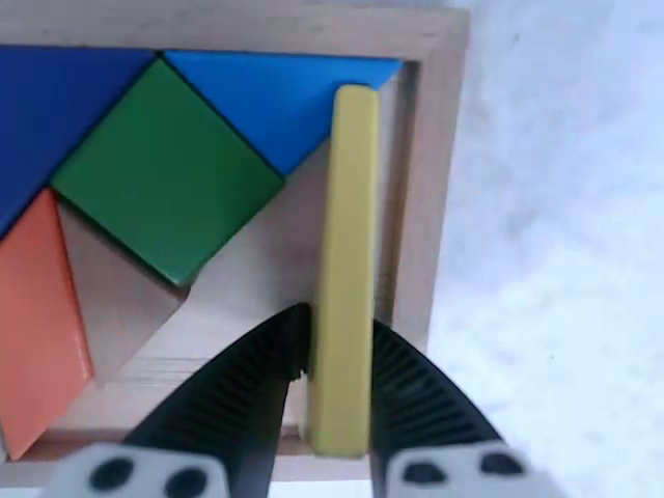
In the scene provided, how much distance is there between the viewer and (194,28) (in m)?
0.09

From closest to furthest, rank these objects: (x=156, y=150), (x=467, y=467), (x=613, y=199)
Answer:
(x=467, y=467) → (x=156, y=150) → (x=613, y=199)

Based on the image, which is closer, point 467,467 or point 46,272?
point 467,467

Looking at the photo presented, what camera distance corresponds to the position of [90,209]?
10.1 centimetres

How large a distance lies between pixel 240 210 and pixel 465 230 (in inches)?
2.22

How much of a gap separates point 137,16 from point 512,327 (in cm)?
11.8

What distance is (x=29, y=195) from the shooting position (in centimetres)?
9.9

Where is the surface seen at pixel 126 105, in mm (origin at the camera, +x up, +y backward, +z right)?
(29, -95, -44)

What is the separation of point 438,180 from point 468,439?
5.6cm

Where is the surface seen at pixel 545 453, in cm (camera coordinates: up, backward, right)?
(-6.7, -15.4, 6.6)

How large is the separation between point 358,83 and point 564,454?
0.14m

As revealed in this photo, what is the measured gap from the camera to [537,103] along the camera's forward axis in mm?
109

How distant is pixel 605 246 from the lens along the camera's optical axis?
126mm

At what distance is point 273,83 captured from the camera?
0.10 m

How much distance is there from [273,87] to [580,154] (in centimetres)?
7.6

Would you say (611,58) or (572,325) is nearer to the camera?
(611,58)

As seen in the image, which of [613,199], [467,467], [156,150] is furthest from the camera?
[613,199]

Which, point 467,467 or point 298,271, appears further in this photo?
point 298,271

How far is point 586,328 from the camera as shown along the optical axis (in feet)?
0.45

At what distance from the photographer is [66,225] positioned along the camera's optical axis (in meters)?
0.10

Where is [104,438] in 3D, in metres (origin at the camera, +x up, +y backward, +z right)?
(-0.052, -0.130, -0.066)

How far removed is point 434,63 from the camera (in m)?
0.10

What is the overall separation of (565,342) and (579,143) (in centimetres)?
5.9
